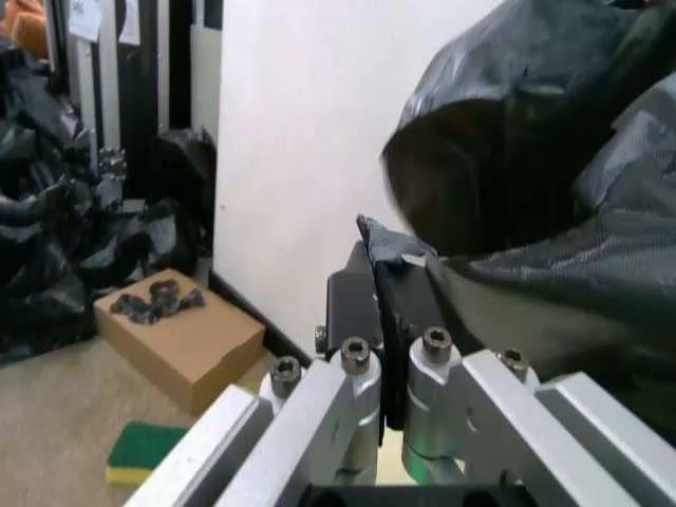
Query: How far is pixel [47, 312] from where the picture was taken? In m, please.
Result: 0.649 metres
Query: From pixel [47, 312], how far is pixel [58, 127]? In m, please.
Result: 0.439 metres
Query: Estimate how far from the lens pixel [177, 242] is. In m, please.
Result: 0.873 metres
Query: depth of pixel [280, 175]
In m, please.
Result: 0.699 metres
